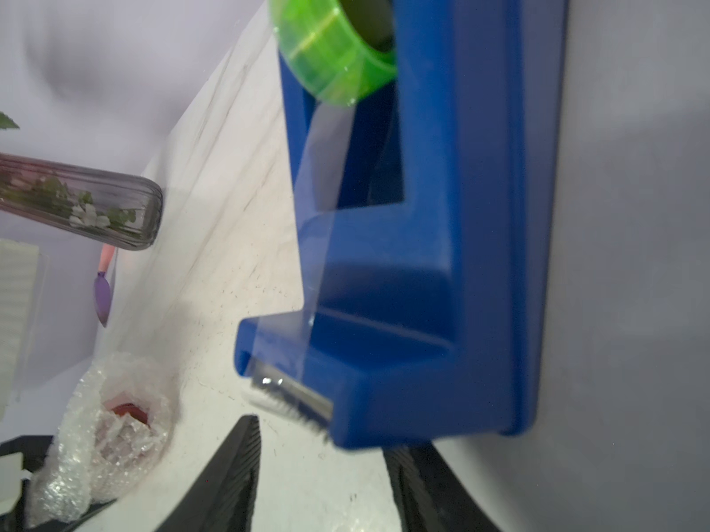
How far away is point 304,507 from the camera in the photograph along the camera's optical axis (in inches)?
5.48

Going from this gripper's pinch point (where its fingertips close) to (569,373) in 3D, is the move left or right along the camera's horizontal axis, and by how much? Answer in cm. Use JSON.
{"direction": "right", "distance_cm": 6.5}

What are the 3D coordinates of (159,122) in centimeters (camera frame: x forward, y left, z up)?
(46.1, 32.7, 22.4)

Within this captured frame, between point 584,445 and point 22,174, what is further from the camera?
point 22,174

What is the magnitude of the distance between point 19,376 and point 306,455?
0.85 m

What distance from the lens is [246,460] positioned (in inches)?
3.12

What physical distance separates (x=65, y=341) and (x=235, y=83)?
0.79 metres

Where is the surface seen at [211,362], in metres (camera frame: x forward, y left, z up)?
(0.228, 0.115, -0.072)

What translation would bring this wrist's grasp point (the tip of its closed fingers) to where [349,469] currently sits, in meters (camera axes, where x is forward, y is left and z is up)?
(0.031, -0.007, -0.030)

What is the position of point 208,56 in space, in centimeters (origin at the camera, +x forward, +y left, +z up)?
(34.7, 18.1, 24.2)

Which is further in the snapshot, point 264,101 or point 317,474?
point 264,101

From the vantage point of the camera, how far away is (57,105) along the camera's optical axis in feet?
1.37

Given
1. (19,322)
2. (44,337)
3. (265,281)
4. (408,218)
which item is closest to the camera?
(408,218)

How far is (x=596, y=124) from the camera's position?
8.7 centimetres

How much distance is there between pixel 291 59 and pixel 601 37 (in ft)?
0.28

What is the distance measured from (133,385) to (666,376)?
331mm

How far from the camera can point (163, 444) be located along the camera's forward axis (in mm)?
262

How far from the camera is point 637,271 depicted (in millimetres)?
78

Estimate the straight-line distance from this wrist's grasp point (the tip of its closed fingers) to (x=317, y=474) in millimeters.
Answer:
58

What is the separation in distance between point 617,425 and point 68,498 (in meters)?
0.39

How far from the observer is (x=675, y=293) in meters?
0.07

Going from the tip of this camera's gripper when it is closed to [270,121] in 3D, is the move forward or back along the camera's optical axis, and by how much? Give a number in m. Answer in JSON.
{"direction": "forward", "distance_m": 0.124}

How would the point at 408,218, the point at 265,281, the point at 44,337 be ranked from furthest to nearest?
the point at 44,337 → the point at 265,281 → the point at 408,218

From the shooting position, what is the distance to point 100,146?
1.689ft

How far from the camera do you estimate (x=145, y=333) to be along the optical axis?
0.38m

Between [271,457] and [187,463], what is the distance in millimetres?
127

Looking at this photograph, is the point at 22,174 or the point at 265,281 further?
the point at 22,174
